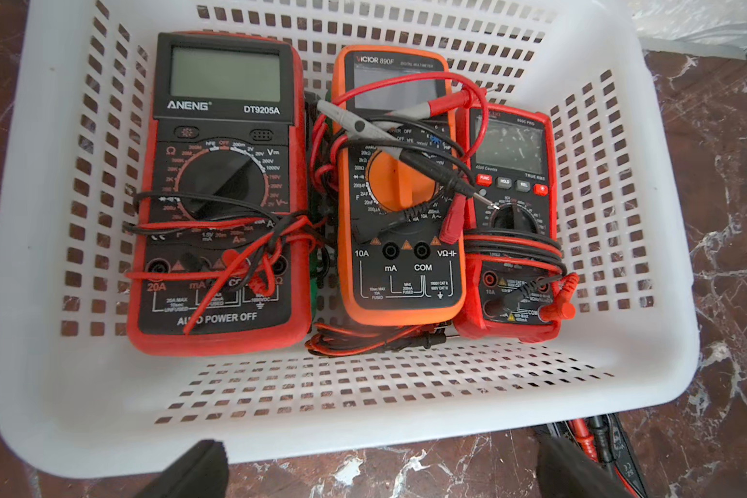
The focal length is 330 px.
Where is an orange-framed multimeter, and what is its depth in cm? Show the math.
Location: (226, 131)
Edges: (219, 33), (219, 354)
Span in the image = 354 − 33 = 321 px
Physical span ≈ 18.0 cm
Distance = focal length × physical span ÷ span in the image = 330 × 18.0 ÷ 321 = 18.5 cm
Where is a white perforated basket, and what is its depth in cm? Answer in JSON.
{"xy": [98, 409], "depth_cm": 14.1}
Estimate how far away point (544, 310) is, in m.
0.221
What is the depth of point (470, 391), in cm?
17.5
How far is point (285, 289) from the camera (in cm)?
17.0
